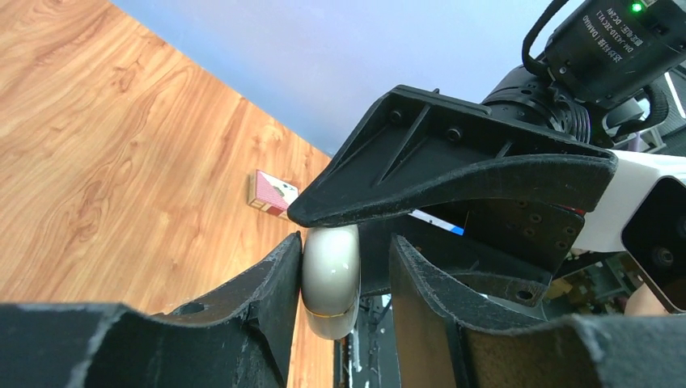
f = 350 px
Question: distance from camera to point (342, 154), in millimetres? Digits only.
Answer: 155

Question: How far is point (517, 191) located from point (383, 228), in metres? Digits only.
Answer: 0.082

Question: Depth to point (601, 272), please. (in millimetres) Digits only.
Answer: 3628

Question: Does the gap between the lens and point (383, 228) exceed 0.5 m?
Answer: no

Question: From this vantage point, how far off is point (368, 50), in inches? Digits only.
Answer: 28.2

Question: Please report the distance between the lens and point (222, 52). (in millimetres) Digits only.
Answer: 706

